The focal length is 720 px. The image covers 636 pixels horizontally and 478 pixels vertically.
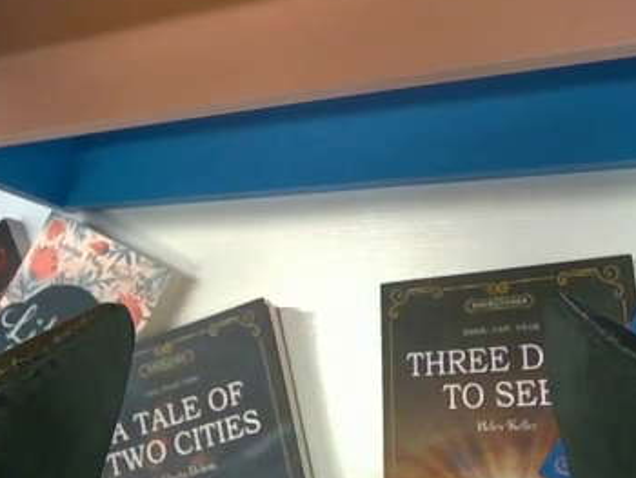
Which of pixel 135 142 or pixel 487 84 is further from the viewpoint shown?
pixel 135 142

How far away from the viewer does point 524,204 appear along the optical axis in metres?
0.414

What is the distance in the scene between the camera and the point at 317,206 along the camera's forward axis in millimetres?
482

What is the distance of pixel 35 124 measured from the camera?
420 millimetres

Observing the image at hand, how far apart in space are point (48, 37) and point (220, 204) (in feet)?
0.521

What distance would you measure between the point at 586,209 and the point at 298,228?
0.186m

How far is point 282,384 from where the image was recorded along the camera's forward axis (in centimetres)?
42.9

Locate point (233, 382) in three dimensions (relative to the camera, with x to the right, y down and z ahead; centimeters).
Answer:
(-5.1, 8.7, 44.2)

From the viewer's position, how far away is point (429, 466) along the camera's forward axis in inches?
15.48

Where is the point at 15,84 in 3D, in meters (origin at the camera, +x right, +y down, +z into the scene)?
(-0.181, -0.093, 0.437)

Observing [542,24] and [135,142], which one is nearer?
[542,24]

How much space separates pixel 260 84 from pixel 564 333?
9.70 inches

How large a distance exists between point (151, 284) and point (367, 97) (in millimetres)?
196

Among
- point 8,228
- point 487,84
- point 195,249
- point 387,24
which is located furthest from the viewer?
point 8,228

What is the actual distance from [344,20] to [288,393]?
8.59 inches

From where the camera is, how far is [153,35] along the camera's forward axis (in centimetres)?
39.1

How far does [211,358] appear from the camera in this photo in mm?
450

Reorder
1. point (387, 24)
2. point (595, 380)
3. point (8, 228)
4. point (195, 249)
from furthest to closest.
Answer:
point (8, 228) → point (195, 249) → point (387, 24) → point (595, 380)

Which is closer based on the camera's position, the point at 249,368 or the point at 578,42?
the point at 578,42

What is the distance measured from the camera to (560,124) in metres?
0.407

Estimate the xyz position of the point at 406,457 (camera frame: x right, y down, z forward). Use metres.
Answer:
(0.050, 0.122, 0.401)

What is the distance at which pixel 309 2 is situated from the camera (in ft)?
1.129

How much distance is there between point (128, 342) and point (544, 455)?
11.02 inches
